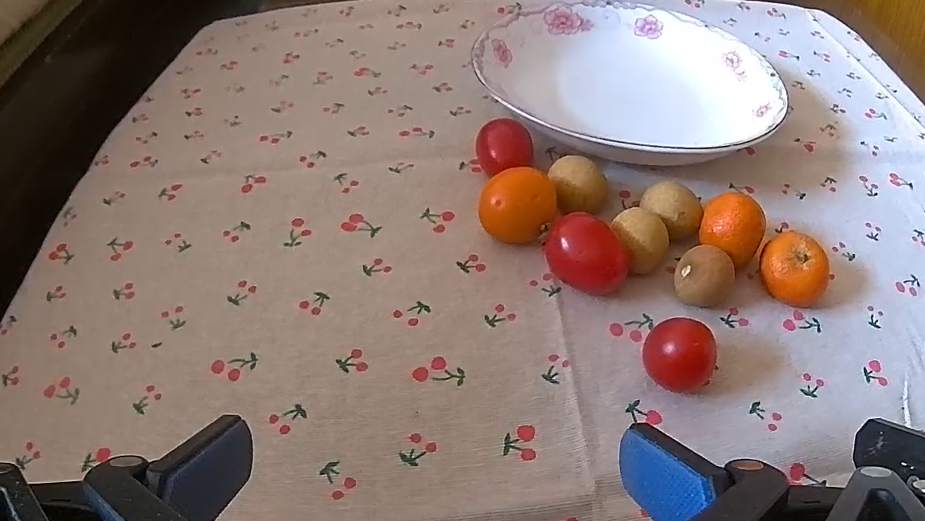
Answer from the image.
Q1. Which way does the cherry-print cloth @ (271, 246) travel if it's shoved outward, away from the photo's middle, right or left?
A1. left

Q2. Suppose a robot must pull the white flowered bowl @ (621, 81), not push it, so it ends up further off-centre in the image. Which side of the white flowered bowl @ (621, 81) should the gripper hold, left or right?
A2. right

